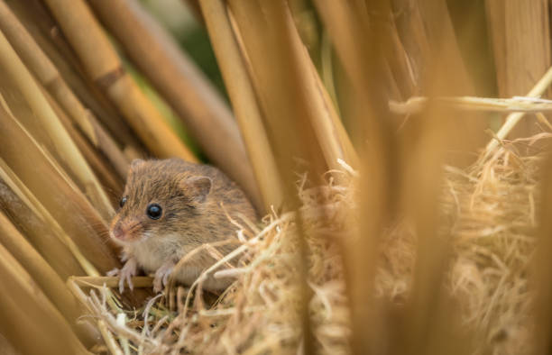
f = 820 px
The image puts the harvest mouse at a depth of 19.8 cm.
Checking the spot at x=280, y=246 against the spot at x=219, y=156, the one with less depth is the spot at x=280, y=246.
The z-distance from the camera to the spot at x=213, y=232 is 19.9 cm.
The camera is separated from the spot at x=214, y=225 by 19.9 cm.
